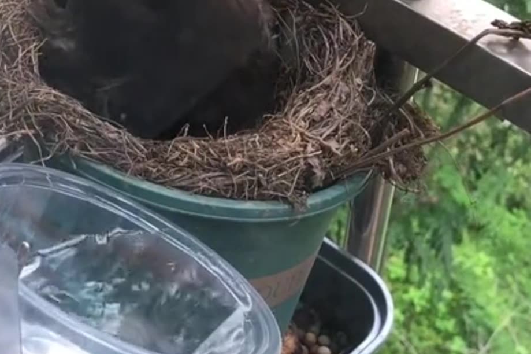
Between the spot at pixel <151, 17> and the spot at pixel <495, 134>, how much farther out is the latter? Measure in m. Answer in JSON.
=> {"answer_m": 0.22}
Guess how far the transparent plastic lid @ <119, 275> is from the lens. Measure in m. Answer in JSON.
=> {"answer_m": 0.83}
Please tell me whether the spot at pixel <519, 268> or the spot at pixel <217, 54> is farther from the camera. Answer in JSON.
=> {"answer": "spot at pixel <519, 268>"}
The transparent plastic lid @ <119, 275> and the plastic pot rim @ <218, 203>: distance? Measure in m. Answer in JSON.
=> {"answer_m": 0.08}
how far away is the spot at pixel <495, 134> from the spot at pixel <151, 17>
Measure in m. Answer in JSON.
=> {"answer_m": 0.32}
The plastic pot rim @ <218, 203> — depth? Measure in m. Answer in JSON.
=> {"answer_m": 0.78}
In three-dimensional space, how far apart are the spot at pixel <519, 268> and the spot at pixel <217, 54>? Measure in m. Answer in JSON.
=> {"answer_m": 0.49}
